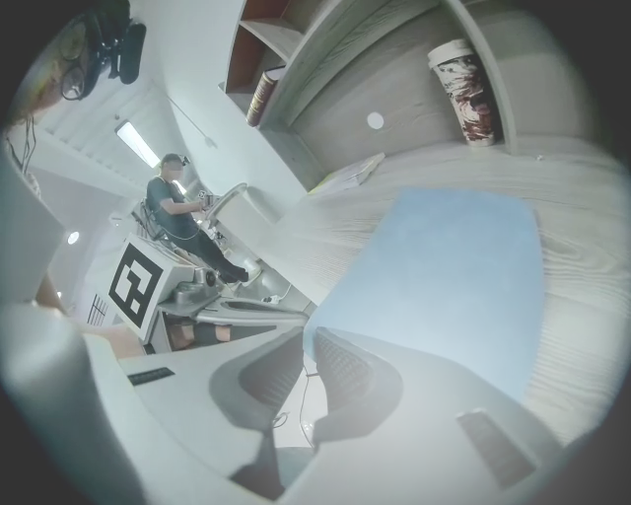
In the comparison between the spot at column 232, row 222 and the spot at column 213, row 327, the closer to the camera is the spot at column 213, row 327.
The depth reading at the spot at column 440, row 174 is 0.177 m.
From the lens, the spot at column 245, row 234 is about 1.209 m away.
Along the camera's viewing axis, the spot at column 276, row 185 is 0.995 m out.
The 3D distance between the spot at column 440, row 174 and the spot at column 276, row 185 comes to 1.011 m.
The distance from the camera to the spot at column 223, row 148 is 1.011 m.
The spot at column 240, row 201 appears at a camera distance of 1.103 m.
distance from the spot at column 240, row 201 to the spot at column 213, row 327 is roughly 1.232 m
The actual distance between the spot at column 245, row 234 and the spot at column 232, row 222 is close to 0.153 m.
